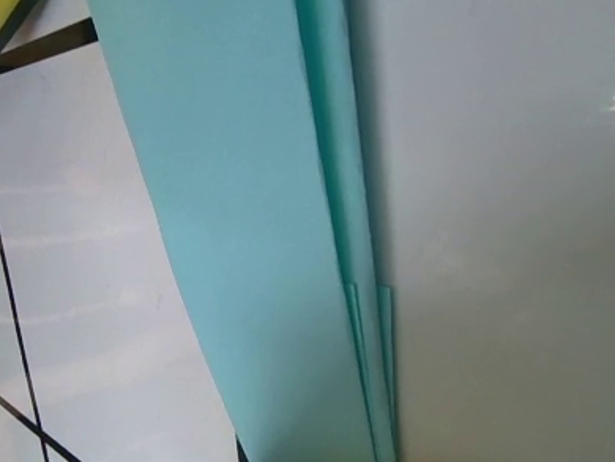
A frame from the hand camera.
Find the distance between point (14, 0) and the camera. In millimetres, please. A rough figure will do.
=> 101 millimetres
Looking at this photo, what's the depth of point (268, 336) in millimetres? A rough figure will do.
=> 82 millimetres
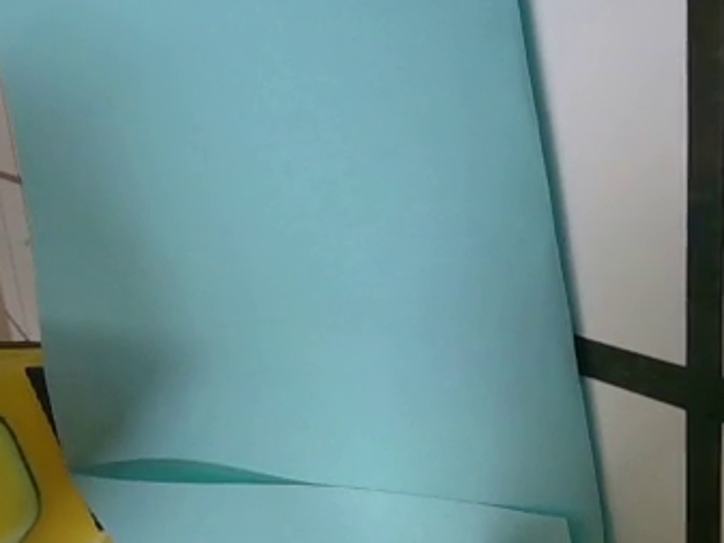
Find the distance between point (13, 488) and the camera. In millimetres, please. A rough figure will do.
=> 111 millimetres
Looking at this photo, what's the depth of point (516, 378) in millimetres? A rough figure will do.
=> 87 millimetres
